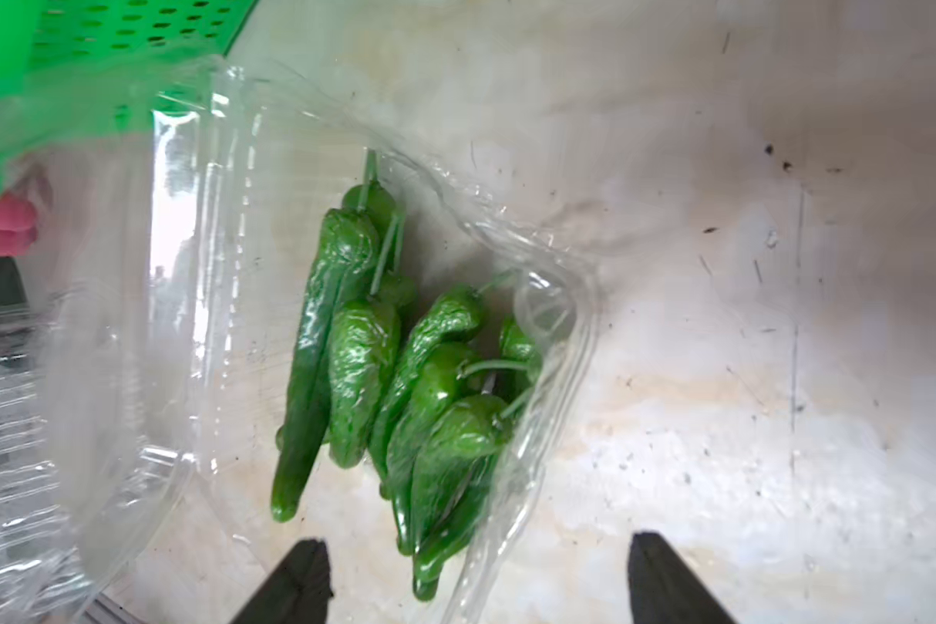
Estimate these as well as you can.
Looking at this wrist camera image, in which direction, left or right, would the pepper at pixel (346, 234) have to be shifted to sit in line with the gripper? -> right
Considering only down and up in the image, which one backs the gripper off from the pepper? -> down
